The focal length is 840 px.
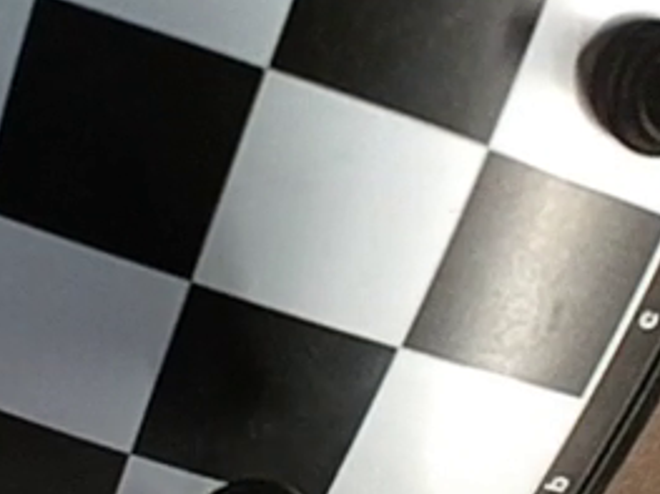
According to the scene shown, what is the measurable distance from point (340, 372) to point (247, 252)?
23 millimetres

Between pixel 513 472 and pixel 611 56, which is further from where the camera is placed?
pixel 513 472

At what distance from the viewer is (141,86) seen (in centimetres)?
10.5

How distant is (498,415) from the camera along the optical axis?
12.8 centimetres

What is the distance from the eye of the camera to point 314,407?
0.125m

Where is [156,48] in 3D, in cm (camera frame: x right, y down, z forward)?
(-2.2, -2.5, 10.4)

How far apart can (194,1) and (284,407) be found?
0.060m

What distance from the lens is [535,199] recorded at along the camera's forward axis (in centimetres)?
11.5

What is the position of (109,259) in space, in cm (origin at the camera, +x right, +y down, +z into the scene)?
(-3.0, 0.2, 11.4)

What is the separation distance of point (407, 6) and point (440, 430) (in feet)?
0.209

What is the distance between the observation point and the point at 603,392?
0.420 feet

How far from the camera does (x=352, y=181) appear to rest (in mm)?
112

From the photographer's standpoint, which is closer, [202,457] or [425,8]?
[425,8]

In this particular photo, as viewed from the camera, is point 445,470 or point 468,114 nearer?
point 468,114

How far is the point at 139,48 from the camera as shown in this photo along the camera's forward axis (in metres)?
0.103

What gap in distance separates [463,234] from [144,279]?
0.146ft

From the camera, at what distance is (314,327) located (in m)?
0.120

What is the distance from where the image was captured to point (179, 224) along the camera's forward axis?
0.112 m

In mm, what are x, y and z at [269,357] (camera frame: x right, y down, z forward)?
(-9, 16, 121)

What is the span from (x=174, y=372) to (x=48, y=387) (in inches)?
0.77
